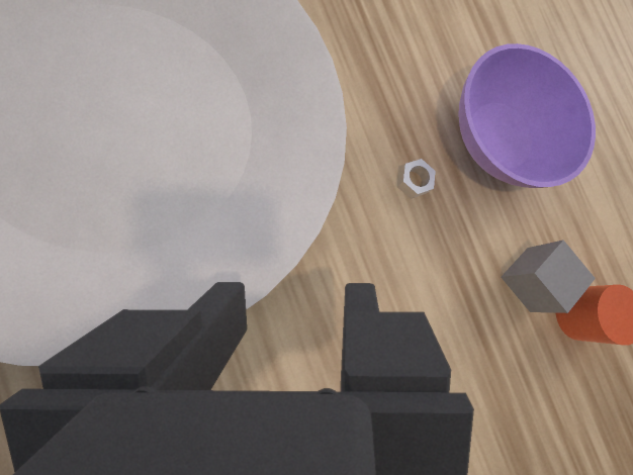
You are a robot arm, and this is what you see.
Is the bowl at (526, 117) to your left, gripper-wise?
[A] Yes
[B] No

[B] No

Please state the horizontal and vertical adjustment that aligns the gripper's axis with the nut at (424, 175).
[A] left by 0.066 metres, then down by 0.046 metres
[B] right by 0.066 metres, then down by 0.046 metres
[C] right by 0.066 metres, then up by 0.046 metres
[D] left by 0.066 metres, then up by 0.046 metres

[C] right by 0.066 metres, then up by 0.046 metres

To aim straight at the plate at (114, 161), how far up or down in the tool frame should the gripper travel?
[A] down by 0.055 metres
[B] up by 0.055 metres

[B] up by 0.055 metres

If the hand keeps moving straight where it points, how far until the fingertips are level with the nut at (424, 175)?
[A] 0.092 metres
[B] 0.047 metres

[A] 0.092 metres

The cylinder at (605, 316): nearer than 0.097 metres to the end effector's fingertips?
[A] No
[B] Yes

[A] No

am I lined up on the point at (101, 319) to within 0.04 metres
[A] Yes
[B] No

[B] No

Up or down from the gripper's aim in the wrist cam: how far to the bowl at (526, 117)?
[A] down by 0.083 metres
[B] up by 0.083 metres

[B] up by 0.083 metres

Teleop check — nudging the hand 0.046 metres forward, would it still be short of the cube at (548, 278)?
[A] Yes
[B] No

[A] Yes

